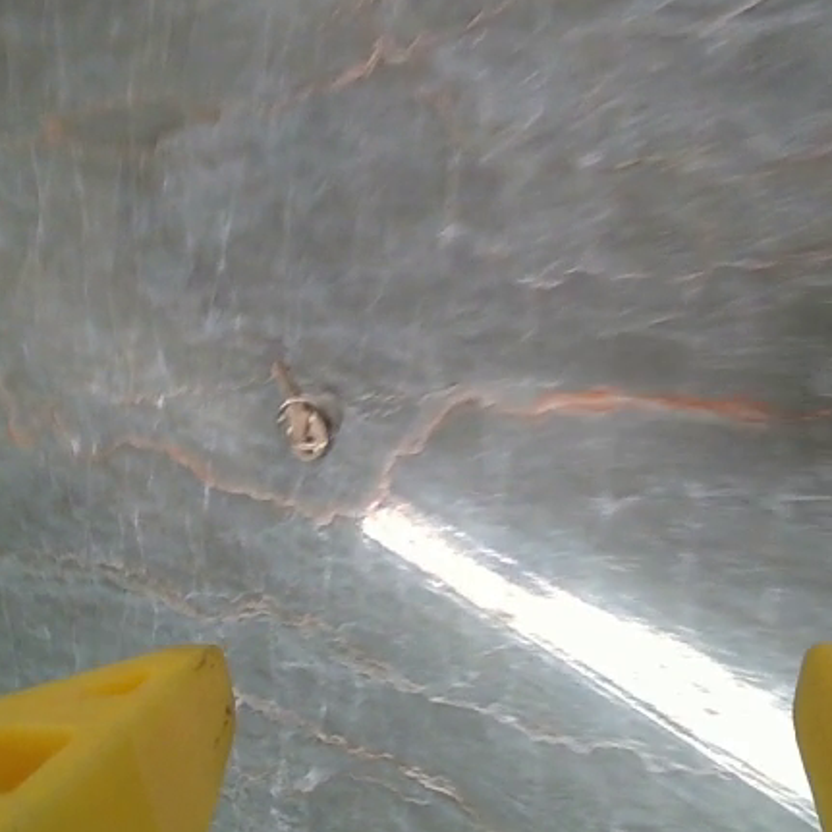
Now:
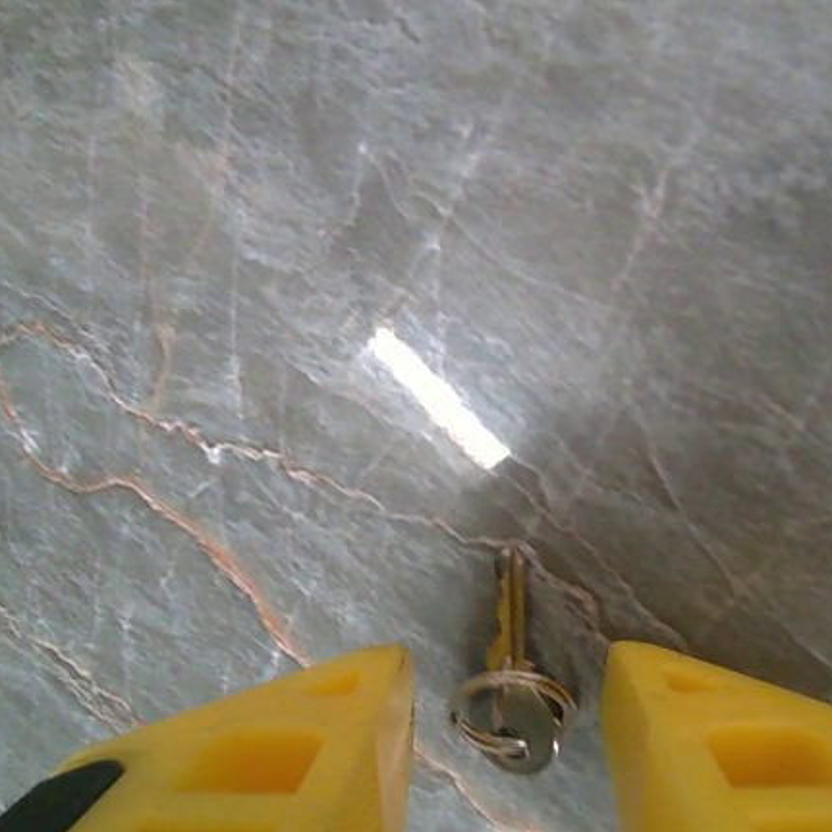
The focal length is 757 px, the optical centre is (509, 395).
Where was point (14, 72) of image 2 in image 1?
[48, 272]
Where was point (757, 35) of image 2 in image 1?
[299, 148]
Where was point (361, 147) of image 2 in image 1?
[188, 240]
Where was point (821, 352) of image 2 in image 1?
[353, 240]
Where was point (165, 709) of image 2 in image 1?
[163, 561]
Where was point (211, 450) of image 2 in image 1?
[158, 400]
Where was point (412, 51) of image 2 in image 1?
[197, 198]
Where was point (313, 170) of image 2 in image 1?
[173, 257]
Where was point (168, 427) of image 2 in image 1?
[138, 400]
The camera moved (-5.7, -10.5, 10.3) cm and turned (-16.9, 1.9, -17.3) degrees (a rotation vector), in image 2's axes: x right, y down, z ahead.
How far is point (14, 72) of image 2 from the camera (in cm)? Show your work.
Match in image 1: (48, 272)
Lens distortion: small
Without the rotation = (48, 272) rotated by (16.9, -1.9, 17.3) degrees = (53, -143)
Shift in y = -143 - 72 = -215 px
Pixels from centre = -143 - 395 = -538 px
Depth = (focal length × move down - pixels from centre × move ahead) / shift = (757 × (-10.5) - (-538) × 10.3) / (-215) = (-7948.5 - (-5541.4)) / (-215) = -2407.1 / (-215) = 11.2 cm
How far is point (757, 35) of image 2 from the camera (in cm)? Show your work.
Match in image 1: (299, 148)
Lens distortion: small
Without the rotation = (299, 148) rotated by (16.9, -1.9, 17.3) degrees = (369, -205)
Shift in x = 369 - 757 = -388 px
Pixels from centre = 369 - 509 = -140 px
Depth = (focal length × move right - pixels from centre × move ahead) / shift = (757 × (-5.7) - (-140) × 10.3) / (-388) = (-4314.9 - (-1442)) / (-388) = -2872.9 / (-388) = 7.4 cm
